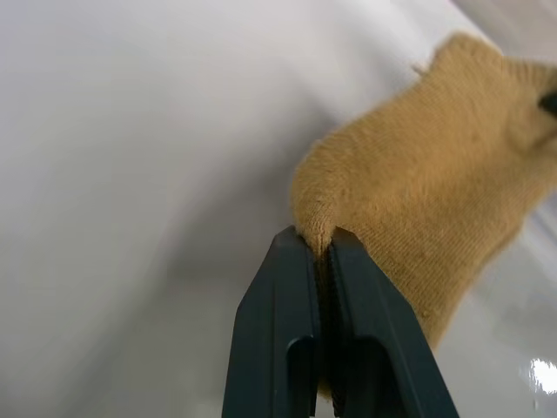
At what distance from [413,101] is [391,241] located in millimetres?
50

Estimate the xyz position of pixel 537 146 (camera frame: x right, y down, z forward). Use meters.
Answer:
(0.114, -0.028, 0.149)

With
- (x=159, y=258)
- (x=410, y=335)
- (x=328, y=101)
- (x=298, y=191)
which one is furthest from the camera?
(x=328, y=101)

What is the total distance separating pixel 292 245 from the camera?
76 millimetres

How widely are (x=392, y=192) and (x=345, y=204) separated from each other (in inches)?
0.83

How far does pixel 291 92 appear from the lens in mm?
212

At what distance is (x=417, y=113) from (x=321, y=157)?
0.046m

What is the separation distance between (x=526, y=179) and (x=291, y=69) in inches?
5.85

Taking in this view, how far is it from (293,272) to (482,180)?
10.1 cm

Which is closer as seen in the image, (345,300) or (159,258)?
(345,300)

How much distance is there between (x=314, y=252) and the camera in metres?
0.078

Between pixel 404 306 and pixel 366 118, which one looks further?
pixel 366 118

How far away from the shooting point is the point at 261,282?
0.068 metres

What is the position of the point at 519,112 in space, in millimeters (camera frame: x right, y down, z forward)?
(102, -41, 143)

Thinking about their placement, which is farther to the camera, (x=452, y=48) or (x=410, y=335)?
(x=452, y=48)

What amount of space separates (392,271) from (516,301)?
5.15 inches

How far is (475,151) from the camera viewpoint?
0.429ft

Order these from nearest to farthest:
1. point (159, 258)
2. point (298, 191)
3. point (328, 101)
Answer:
point (298, 191) < point (159, 258) < point (328, 101)

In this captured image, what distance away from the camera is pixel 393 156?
105mm

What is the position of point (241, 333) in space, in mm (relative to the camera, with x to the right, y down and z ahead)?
(-7, 22, 61)

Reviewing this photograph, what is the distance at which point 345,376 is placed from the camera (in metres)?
0.063

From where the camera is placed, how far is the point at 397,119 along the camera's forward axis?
0.361 ft

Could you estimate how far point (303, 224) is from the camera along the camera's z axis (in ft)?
0.269
